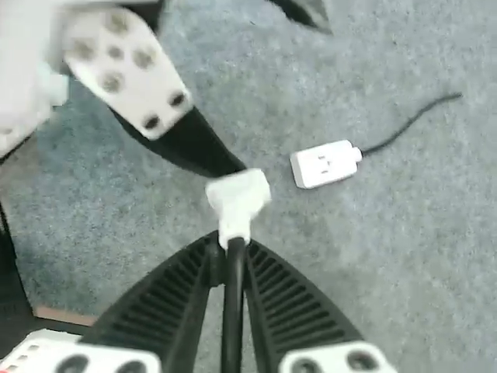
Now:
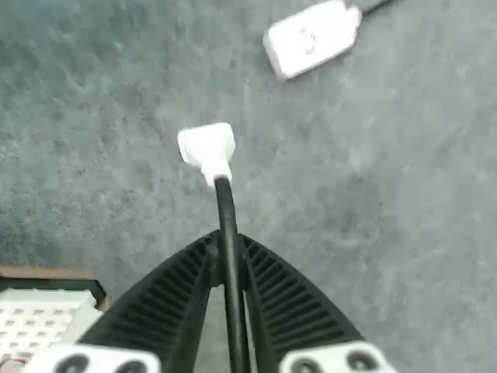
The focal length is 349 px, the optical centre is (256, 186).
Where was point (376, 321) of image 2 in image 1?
out of view
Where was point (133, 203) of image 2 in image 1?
hidden
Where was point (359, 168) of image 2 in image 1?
[346, 264]
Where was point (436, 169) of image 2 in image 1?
[402, 274]
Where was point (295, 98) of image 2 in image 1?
[306, 203]
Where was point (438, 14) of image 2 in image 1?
[415, 159]
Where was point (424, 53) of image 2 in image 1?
[402, 185]
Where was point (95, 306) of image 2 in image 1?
hidden
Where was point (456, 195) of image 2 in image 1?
[415, 297]
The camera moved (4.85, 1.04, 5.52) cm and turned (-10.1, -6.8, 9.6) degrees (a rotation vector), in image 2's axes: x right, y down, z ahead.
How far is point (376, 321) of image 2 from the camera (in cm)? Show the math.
Match in image 1: out of view, so can't triangulate
Depth by eye ≈ 27.5 cm
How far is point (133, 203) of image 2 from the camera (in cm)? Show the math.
Match in image 1: hidden, so can't triangulate
Depth by eye ≈ 22.2 cm
